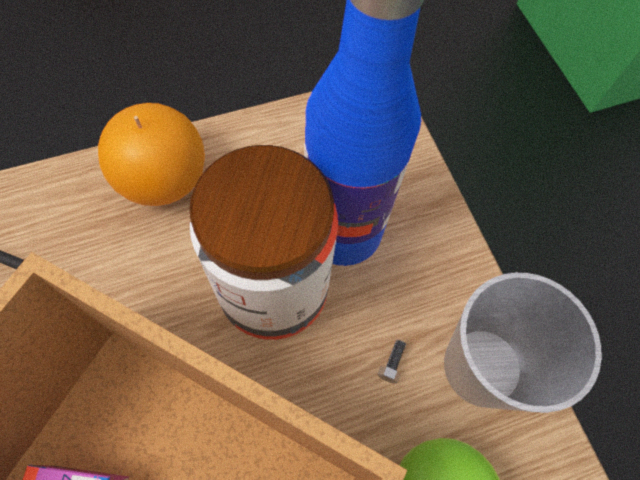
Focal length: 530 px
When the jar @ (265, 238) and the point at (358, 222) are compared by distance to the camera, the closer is the jar @ (265, 238).
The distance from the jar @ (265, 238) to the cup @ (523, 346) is 20.1 centimetres.
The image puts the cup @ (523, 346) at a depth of 34.9 centimetres.
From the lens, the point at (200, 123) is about 43.2 centimetres away.
